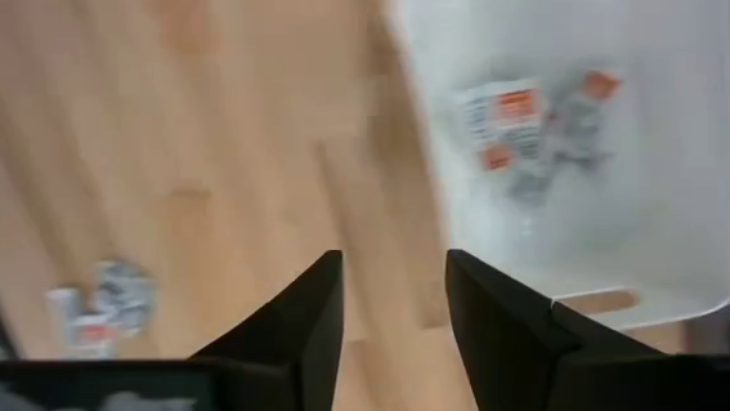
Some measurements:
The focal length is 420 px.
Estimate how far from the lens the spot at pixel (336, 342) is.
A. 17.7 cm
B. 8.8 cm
B.
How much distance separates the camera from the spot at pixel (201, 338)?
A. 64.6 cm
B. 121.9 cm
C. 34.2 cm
C.
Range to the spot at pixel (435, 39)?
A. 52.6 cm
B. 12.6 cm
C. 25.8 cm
C.
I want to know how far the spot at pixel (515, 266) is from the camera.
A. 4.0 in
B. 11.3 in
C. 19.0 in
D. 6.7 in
B.
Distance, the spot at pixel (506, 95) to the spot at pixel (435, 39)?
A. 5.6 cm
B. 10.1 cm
A.
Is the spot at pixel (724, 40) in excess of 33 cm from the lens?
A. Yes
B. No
B.
